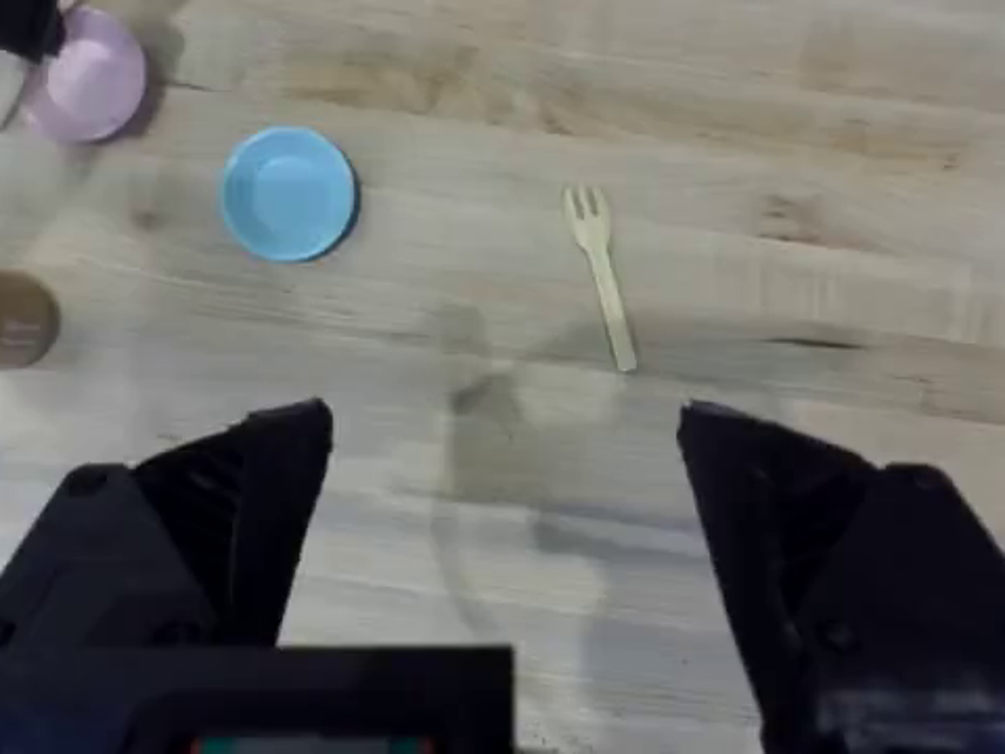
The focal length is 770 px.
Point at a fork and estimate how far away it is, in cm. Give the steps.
Location: (583, 200)
Edge pixels: (578, 186), (636, 359)
Size in pixels = √((636 − 578)² + (359 − 186)²) = 182 px
True size ≈ 10.9 cm
Depth = focal length × true size ÷ size in pixels = 770 × 10.9 ÷ 182 = 46.1 cm
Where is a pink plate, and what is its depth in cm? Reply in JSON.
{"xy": [88, 84], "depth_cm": 45.6}
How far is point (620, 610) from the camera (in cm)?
46.3
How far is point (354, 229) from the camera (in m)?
0.461
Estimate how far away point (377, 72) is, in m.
0.460
